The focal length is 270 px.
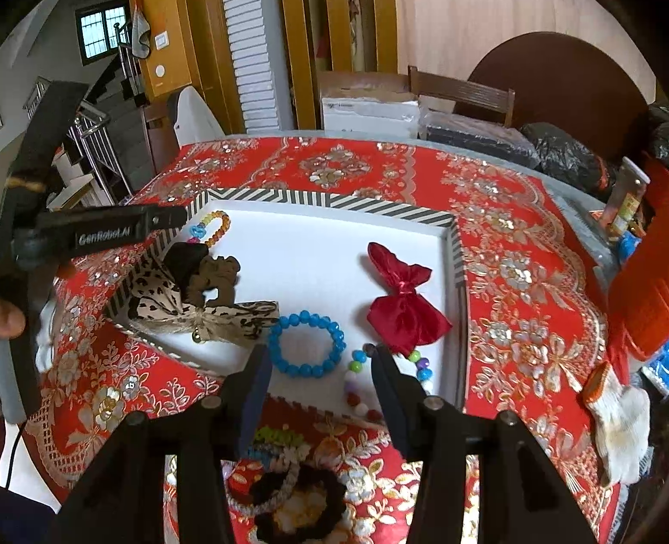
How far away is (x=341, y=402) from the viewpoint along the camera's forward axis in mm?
178

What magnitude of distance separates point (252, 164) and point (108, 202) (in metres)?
2.303

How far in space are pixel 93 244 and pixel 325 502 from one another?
20.8 centimetres

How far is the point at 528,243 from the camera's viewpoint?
0.976 feet

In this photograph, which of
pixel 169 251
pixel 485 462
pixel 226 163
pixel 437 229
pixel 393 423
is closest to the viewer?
pixel 485 462

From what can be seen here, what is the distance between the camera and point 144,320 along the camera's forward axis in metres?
0.187

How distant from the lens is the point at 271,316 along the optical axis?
214mm

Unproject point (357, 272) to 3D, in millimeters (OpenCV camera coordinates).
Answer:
(23, 0, 265)

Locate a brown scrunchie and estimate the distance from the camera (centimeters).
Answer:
(218,275), 24.3 centimeters

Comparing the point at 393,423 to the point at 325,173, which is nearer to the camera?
the point at 393,423

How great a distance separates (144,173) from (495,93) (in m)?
2.724

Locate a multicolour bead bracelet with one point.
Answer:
[421,368]

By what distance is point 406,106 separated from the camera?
21.47 inches

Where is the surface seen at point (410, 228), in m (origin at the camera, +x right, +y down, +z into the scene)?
(0.089, -0.051, 0.301)

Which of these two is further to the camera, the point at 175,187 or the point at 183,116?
the point at 183,116

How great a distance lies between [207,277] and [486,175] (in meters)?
0.503

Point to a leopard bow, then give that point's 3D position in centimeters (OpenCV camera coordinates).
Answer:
(192, 310), at (-12.6, 3.3, 21.0)

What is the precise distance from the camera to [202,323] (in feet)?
0.695

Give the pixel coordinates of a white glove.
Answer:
(620, 424)

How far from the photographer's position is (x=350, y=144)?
0.508m

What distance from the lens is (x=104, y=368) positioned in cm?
18.7

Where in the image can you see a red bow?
(402,305)

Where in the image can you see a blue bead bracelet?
(307, 344)
